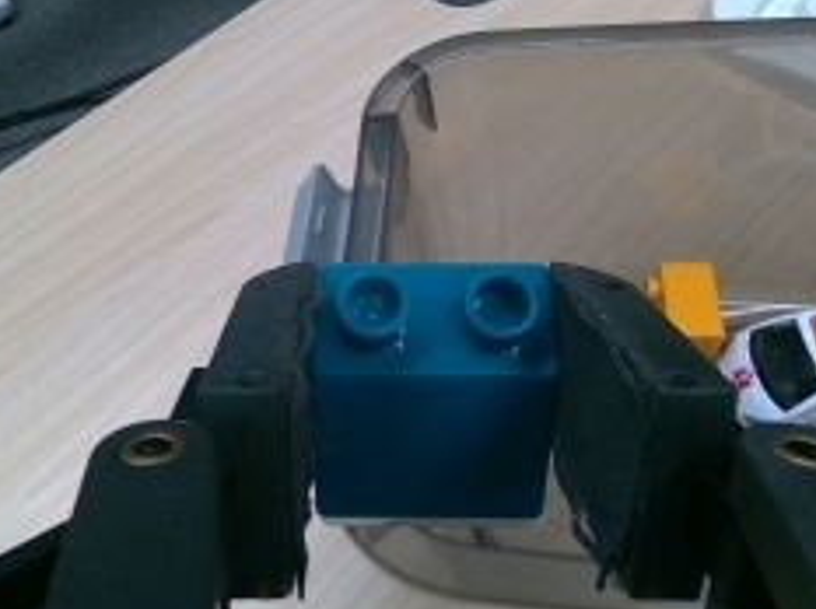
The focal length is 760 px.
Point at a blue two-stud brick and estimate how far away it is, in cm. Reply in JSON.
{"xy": [432, 397], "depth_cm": 10.2}
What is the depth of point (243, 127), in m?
0.409
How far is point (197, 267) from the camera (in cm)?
36.4
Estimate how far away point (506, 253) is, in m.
0.315
